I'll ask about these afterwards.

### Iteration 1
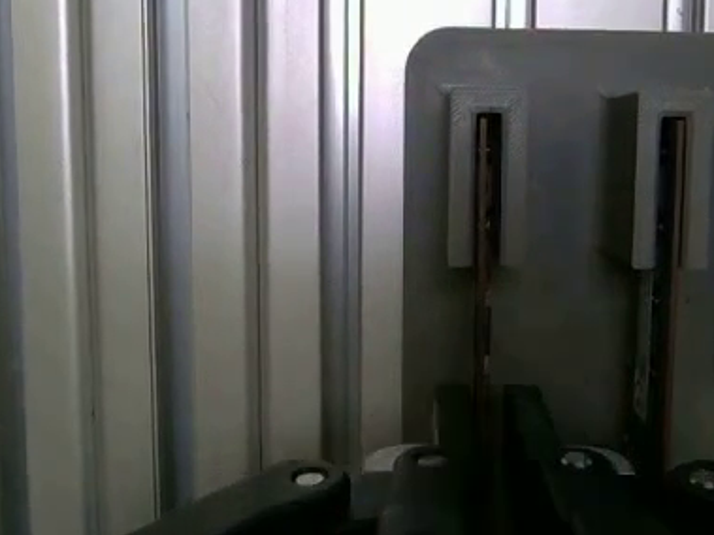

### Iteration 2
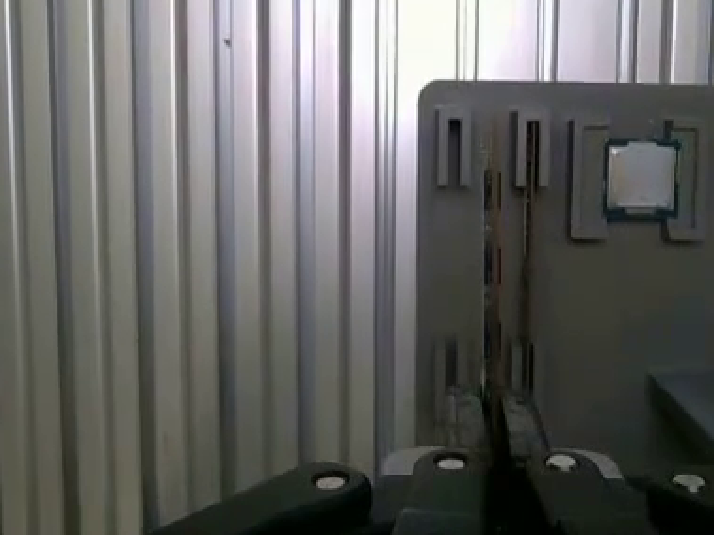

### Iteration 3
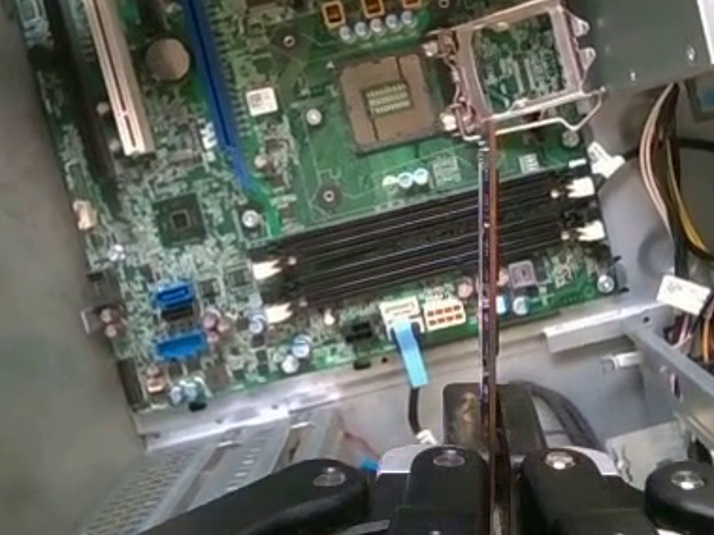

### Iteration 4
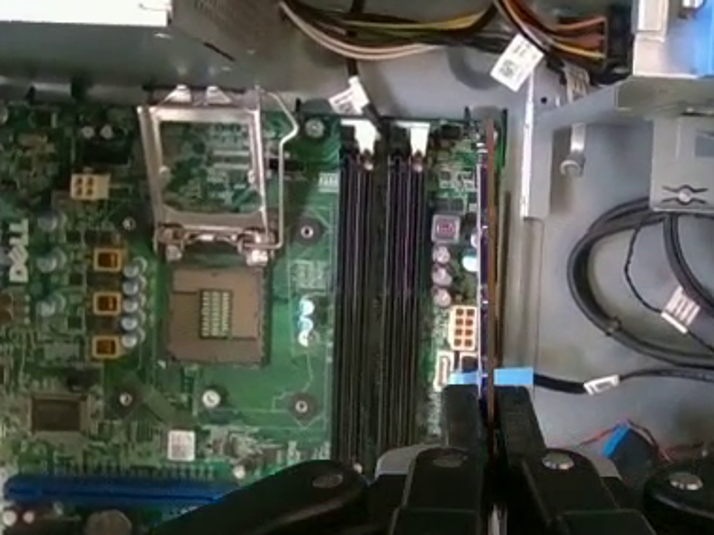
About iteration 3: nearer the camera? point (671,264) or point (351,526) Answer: Point (351,526).
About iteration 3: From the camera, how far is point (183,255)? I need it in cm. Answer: 36.6 cm.
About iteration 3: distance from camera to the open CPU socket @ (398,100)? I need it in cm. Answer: 34.6 cm.
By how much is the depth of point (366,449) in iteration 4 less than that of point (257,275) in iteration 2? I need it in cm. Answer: 5.2 cm.
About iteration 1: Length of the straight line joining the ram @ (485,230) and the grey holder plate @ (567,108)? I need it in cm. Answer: 3.3 cm.
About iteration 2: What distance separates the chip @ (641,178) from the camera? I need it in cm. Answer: 33.3 cm.
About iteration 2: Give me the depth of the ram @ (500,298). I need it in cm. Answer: 35.6 cm.
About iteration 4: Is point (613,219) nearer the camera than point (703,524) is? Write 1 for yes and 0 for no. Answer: 0
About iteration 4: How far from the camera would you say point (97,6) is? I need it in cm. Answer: 17.0 cm.
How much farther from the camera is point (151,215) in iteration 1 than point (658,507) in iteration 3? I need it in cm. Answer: 7.3 cm.
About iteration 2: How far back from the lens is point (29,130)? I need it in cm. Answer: 37.2 cm.
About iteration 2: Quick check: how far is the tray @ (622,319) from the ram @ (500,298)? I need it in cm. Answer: 6.2 cm.
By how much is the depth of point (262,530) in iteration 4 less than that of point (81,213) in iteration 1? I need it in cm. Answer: 7.5 cm.
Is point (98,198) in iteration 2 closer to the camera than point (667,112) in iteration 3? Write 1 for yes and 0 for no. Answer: 0
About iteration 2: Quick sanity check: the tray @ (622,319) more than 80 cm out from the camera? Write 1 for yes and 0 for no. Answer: 0
